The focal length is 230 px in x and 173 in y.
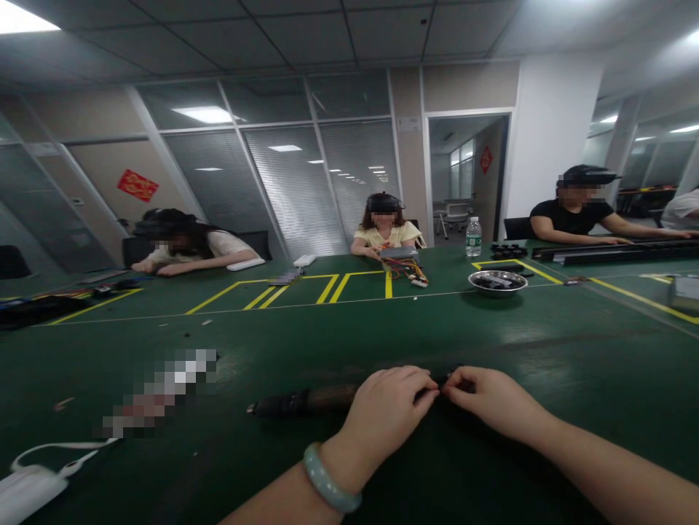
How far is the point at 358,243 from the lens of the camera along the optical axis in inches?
54.87

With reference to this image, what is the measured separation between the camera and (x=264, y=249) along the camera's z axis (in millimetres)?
1846

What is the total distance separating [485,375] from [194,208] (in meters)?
4.05

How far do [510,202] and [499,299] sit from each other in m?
2.81

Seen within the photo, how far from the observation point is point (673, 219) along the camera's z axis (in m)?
1.10

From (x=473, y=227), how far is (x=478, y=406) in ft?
2.89

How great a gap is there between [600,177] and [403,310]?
1.35 meters

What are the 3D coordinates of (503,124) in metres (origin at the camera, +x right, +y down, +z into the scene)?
(1.699, -2.068, 2.185)

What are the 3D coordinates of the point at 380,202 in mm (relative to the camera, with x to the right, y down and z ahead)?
(172, -440, 1237)

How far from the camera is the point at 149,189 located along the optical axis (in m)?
3.79

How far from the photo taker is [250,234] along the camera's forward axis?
181.1cm

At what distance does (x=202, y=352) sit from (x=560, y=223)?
1.80 meters

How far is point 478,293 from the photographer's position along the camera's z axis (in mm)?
610

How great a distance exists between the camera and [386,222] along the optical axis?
1329 millimetres

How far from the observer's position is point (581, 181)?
2.958ft

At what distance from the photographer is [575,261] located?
682mm

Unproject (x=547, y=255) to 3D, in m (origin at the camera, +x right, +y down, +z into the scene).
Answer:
(0.788, -0.037, 0.751)
